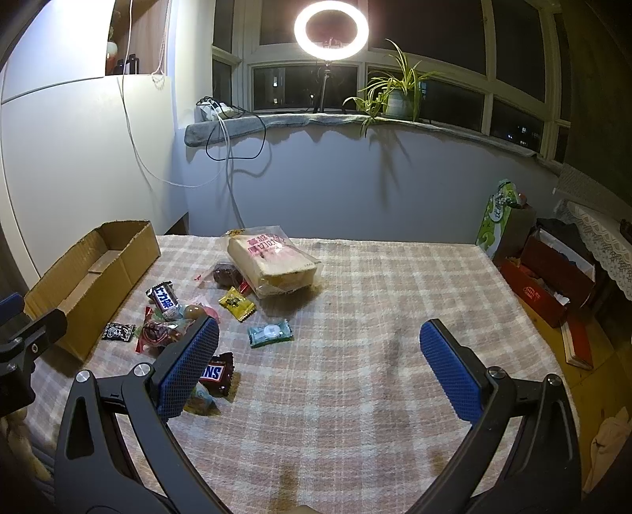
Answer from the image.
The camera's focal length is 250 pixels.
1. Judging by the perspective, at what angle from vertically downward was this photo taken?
about 56 degrees
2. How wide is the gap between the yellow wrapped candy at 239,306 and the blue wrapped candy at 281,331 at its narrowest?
about 0.022 metres
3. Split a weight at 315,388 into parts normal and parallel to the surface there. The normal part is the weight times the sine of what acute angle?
about 90 degrees
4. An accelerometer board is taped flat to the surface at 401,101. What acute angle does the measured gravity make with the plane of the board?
about 3 degrees
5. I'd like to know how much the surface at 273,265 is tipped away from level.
about 13 degrees
